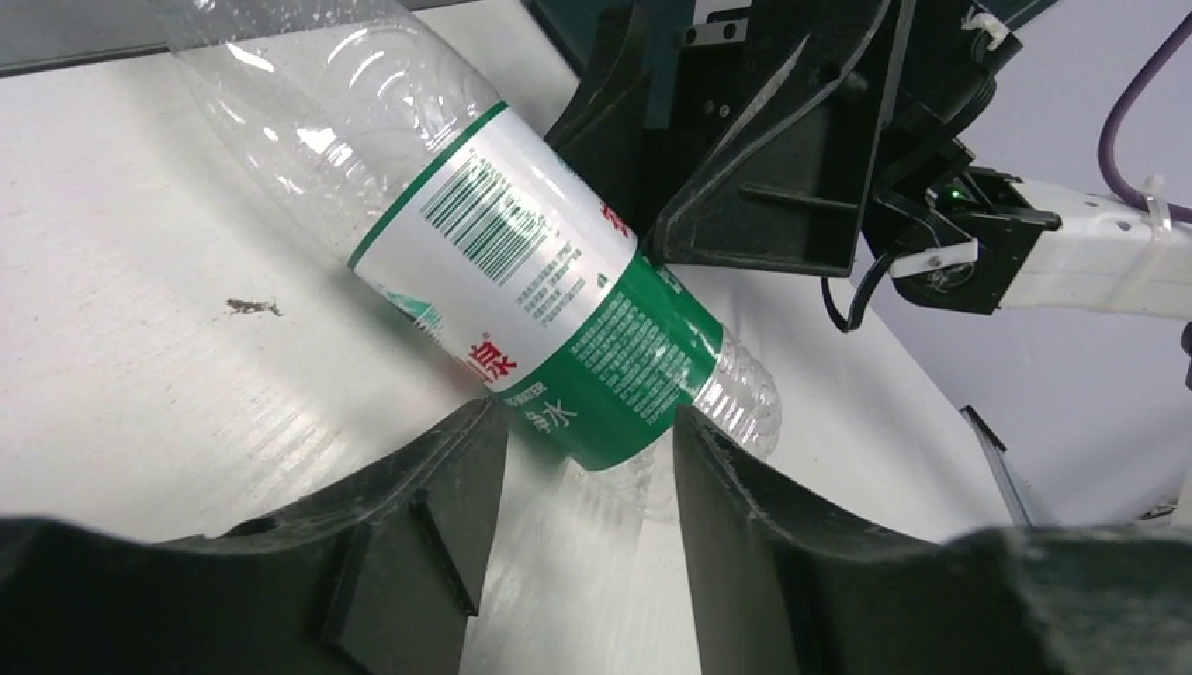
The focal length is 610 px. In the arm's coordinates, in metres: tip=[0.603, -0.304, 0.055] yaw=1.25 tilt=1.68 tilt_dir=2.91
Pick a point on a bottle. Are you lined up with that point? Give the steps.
Bottle: pixel (374, 134)
Going straight down, the gripper lands at: (485, 485)
Gap right in the picture ≈ -0.072 m
Gap up in the picture ≈ 0.041 m
Picture right, in the arm's axes = (cos(yaw), sin(yaw)) = (cos(1.25), sin(1.25)) = (0.315, 0.949)
Picture up, in the arm's axes = (-sin(yaw), cos(yaw)) = (-0.949, 0.315)
Move = gap right * picture right + gap up * picture up = -0.072 * (0.315, 0.949) + 0.041 * (-0.949, 0.315) = (-0.062, -0.055) m
New position = tip + move = (0.603, -0.304) + (-0.062, -0.055) = (0.541, -0.359) m
Length of the move = sqrt((-0.062)^2 + (-0.055)^2) = 0.083 m
Lined up (within 0.02 m)? 0.083 >= 0.02, so no
